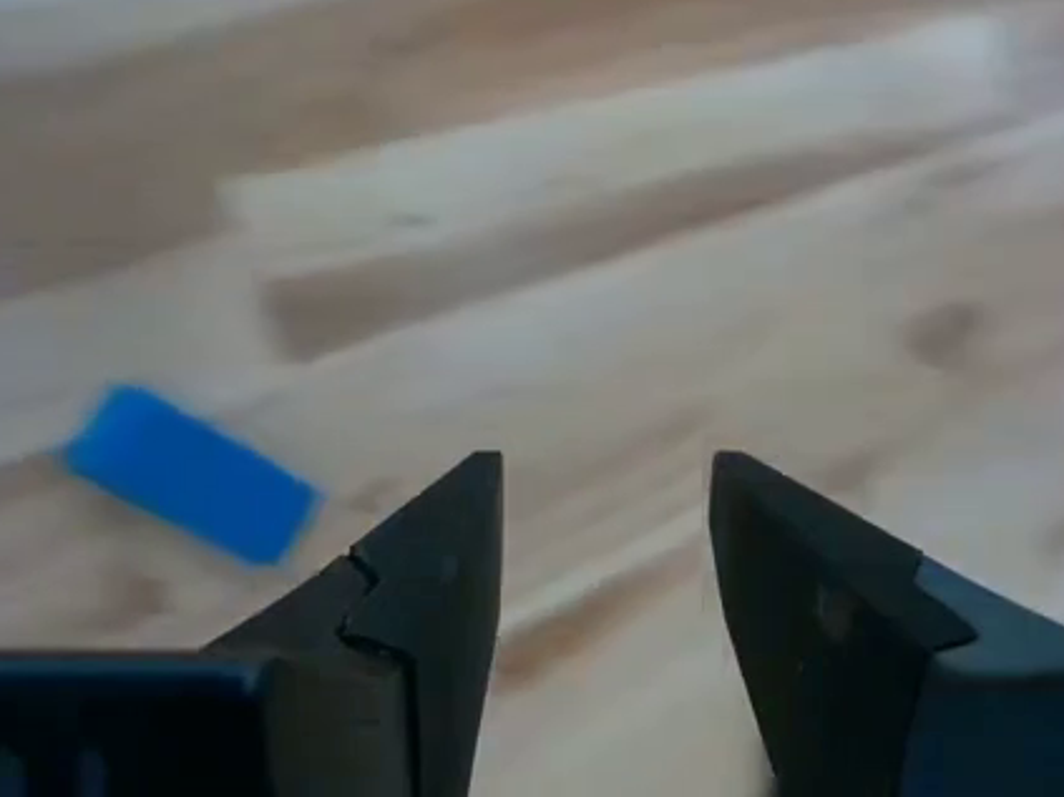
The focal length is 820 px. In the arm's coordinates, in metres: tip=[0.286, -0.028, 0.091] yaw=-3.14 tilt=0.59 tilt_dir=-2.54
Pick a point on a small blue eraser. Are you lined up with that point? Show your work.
Small blue eraser: pixel (189, 476)
Where the gripper would land: (380, 416)
Gap right in the picture ≈ -0.044 m
Gap up in the picture ≈ -0.011 m
Picture right, in the arm's axes = (cos(yaw), sin(yaw)) = (cos(-3.14), sin(-3.14)) = (-1.000, -0.002)
Picture up, in the arm's axes = (-sin(yaw), cos(yaw)) = (0.002, -1.000)
Move = gap right × picture right + gap up × picture up = -0.044 × (-1.000, -0.002) + (-0.011) × (0.002, -1.000) = (0.044, 0.011) m
Target = tip + move = (0.286, -0.028) + (0.044, 0.011) = (0.330, -0.017) m
Length of the move = √(0.044² + 0.011²) = 0.045 m
Lined up (within 0.02 m)? 0.045 ≥ 0.02, so no
